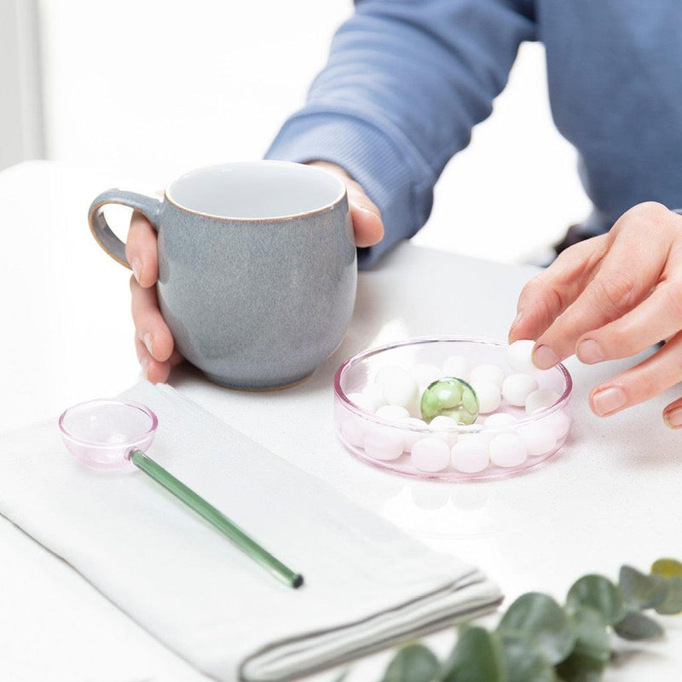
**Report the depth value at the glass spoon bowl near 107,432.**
Approx. 659 millimetres

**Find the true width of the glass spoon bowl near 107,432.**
Approx. 39 millimetres

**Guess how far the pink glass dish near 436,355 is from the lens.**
Approx. 736 millimetres

